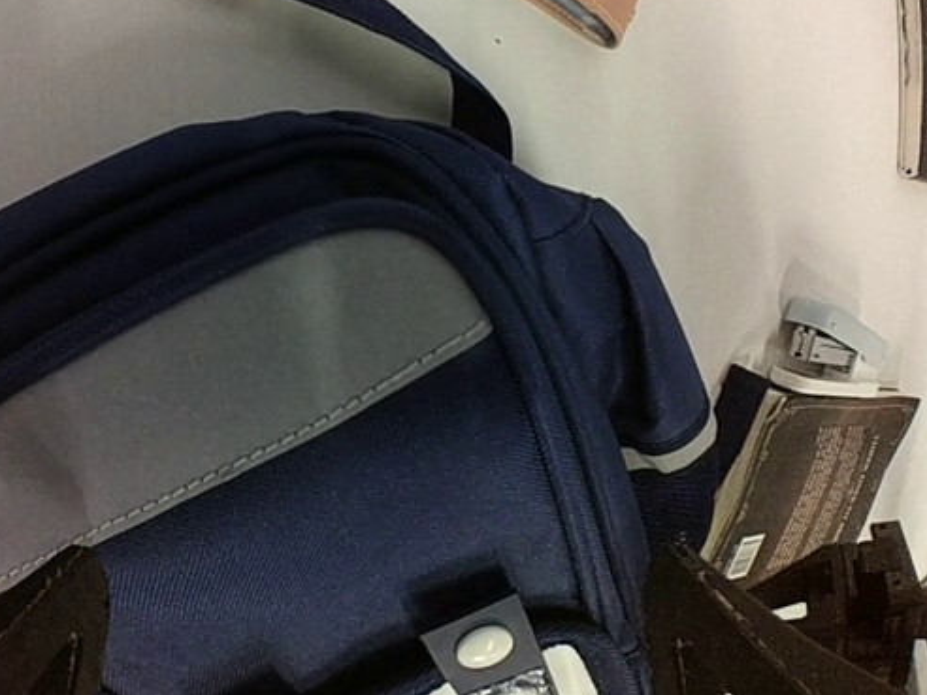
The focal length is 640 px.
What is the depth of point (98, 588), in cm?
8.8
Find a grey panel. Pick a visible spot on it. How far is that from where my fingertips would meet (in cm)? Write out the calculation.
Where the fingertips would meet: at (385, 585), depth ≈ 9.4 cm
Grey panel: at (211, 387), depth ≈ 12.0 cm
Forward = object depth - fingertip depth = 12.0 - 9.4 = 2.6 cm
Right of the fingertips ≈ -3.4 cm
Down from the fingertips ≈ -2.7 cm
Distance = √(forward² + right² + down²) = √(2.6² + (-3.4)² + (-2.7)²) = 5.1 cm
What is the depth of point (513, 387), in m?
0.133
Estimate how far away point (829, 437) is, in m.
0.323
